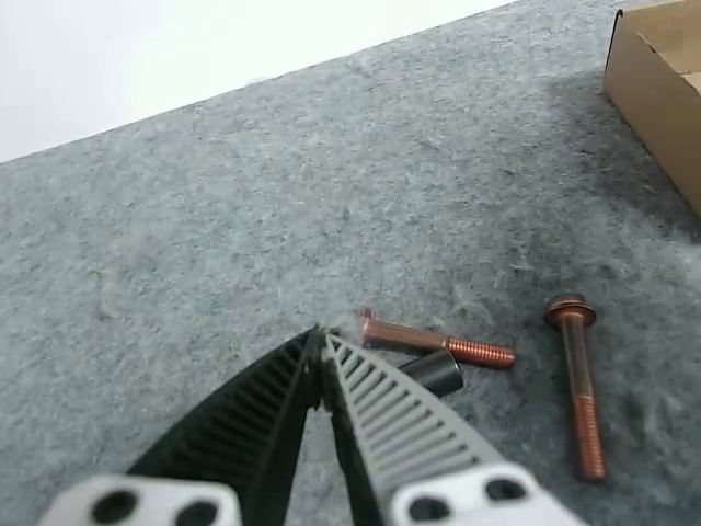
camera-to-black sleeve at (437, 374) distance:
19 cm.
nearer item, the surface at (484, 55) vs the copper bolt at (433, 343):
The copper bolt at (433, 343).
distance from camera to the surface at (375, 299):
24 cm.
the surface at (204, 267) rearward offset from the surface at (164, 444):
19 cm.
